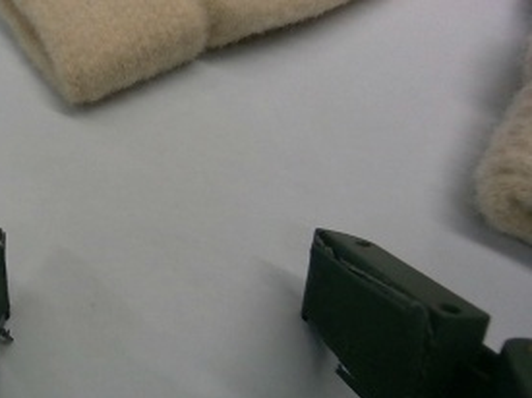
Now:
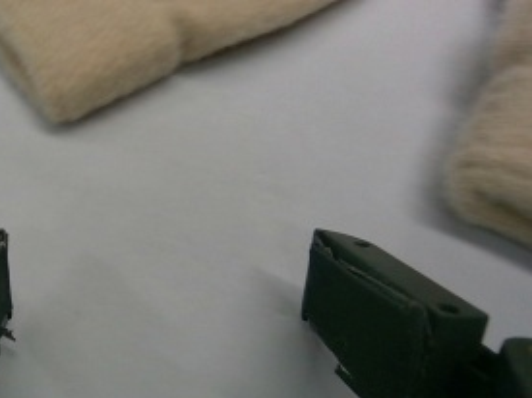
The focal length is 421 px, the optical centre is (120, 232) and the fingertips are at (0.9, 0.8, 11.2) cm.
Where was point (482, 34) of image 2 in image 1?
[513, 37]
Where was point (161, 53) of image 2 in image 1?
[187, 35]
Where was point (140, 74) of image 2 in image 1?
[164, 56]
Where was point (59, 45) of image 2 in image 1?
[81, 20]
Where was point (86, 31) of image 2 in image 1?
[110, 7]
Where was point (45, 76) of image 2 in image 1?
[65, 52]
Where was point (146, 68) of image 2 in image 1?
[170, 51]
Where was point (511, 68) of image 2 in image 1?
out of view
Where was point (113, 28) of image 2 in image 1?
[139, 5]
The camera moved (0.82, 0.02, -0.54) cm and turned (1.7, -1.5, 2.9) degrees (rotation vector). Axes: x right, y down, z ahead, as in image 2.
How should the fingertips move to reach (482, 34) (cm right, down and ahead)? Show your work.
Same point in image 1: (513, 37)
Lens distortion: small
With the camera's turn undone = (513, 37) rotated by (-1.7, 1.5, -2.9) degrees = (518, 27)
Shift in x = 518 - 482 = 36 px
Pixels from centre = 518 - 120 = 398 px
Depth = (focal length * move right - pixels from centre * move ahead) / shift = (421 * 0.82 - 398 * (-0.54)) / 36 = (345.22 - (-214.92)) / 36 = 560.14 / 36 = 15.6 cm
Right of the camera = (x - centre x) * depth / focal length = (482 - 120) * 15.6 / 421 = 13.4 cm
Down from the camera = (y - centre y) * depth / focal length = (34 - 232) * 15.6 / 421 = -7.3 cm
From the fingertips = (right, down, depth) - fingertips = (13.4, -7.3, 15.6) - (0.9, 0.8, 11.2) = (12.5, -8.1, 4.4) cm
Between the fingers? no
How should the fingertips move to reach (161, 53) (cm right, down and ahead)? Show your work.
Same point in image 1: (187, 35)
Lens distortion: small
With the camera's turn undone = (187, 35) rotated by (-1.7, 1.5, -2.9) degrees = (188, 46)
Shift in x = 188 - 161 = 27 px
Pixels from centre = 188 - 120 = 68 px
Depth = (focal length * move right - pixels from centre * move ahead) / shift = (421 * 0.82 - 68 * (-0.54)) / 27 = (345.22 - (-36.72)) / 27 = 381.94 / 27 = 14.1 cm
Right of the camera = (x - centre x) * depth / focal length = (161 - 120) * 14.1 / 421 = 1.4 cm
Down from the camera = (y - centre y) * depth / focal length = (53 - 232) * 14.1 / 421 = -6.0 cm
From the fingertips = (right, down, depth) - fingertips = (1.4, -6.0, 14.1) - (0.9, 0.8, 11.2) = (0.5, -6.8, 2.9) cm
Between the fingers? no
